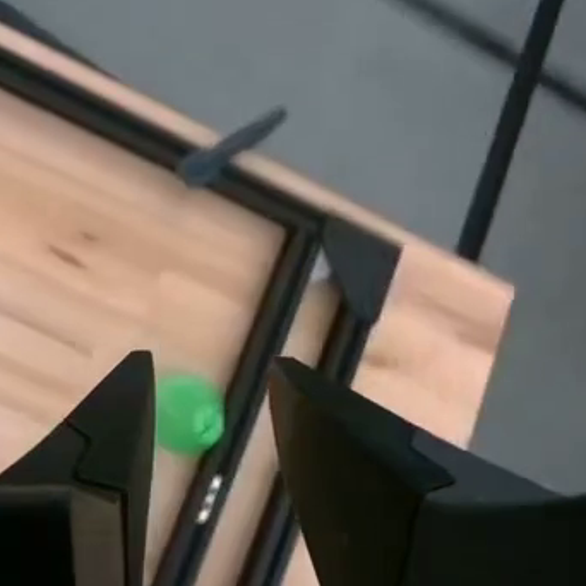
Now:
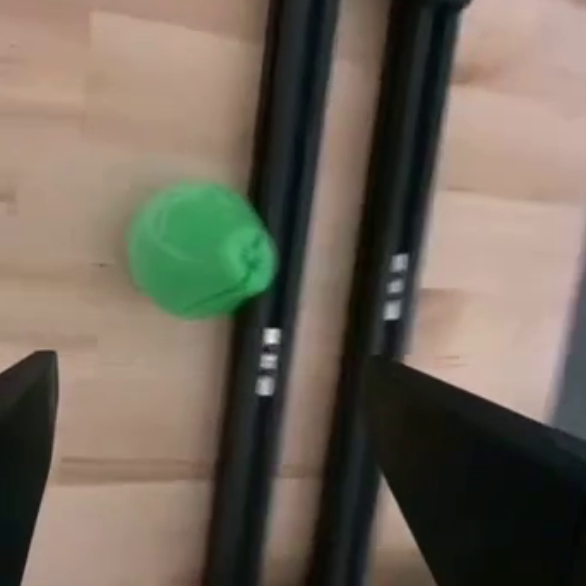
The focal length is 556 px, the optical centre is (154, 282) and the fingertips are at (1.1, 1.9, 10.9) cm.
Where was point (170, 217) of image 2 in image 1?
[172, 389]
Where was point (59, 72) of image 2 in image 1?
[137, 296]
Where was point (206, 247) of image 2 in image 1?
[186, 411]
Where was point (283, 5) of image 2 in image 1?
[269, 296]
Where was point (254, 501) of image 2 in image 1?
out of view
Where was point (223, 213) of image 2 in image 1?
[201, 395]
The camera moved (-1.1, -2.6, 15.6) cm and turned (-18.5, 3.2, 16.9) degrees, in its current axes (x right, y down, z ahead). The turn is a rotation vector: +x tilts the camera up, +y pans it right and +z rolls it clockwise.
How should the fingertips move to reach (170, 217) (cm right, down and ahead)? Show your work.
Same point in image 1: (172, 389)
Lens distortion: small
Without the rotation = (172, 389) rotated by (18.5, -3.2, -16.9) degrees = (145, 205)
Shift in x = 145 - 170 = -25 px
Pixels from centre = 145 - 154 = -9 px
Depth = (focal length * move right - pixels from centre * move ahead) / shift = (556 * (-1.1) - (-9) * 15.6) / (-25) = (-611.6 - (-140.4)) / (-25) = -471.2 / (-25) = 18.8 cm
Right of the camera = (x - centre x) * depth / focal length = (170 - 154) * 18.8 / 556 = 0.5 cm
Down from the camera = (y - centre y) * depth / focal length = (217 - 282) * 18.8 / 556 = -2.2 cm
From the fingertips = (right, down, depth) - fingertips = (0.5, -2.2, 18.8) - (1.1, 1.9, 10.9) = (-0.6, -4.1, 7.9) cm
Between the fingers? no
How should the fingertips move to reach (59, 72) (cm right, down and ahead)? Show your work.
Same point in image 1: (137, 296)
Lens distortion: small
Without the rotation = (137, 296) rotated by (18.5, -3.2, -16.9) degrees = (82, 123)
Shift in y = 123 - 72 = 51 px
Pixels from centre = 123 - 282 = -159 px
Depth = (focal length * move down - pixels from centre * move ahead) / shift = (556 * (-2.6) - (-159) * 15.6) / 51 = (-1445.6 - (-2480.4)) / 51 = 1034.8 / 51 = 20.3 cm
Right of the camera = (x - centre x) * depth / focal length = (59 - 154) * 20.3 / 556 = -3.5 cm
Down from the camera = (y - centre y) * depth / focal length = (72 - 282) * 20.3 / 556 = -7.7 cm
From the fingertips = (right, down, depth) - fingertips = (-3.5, -7.7, 20.3) - (1.1, 1.9, 10.9) = (-4.6, -9.6, 9.4) cm
Between the fingers? no
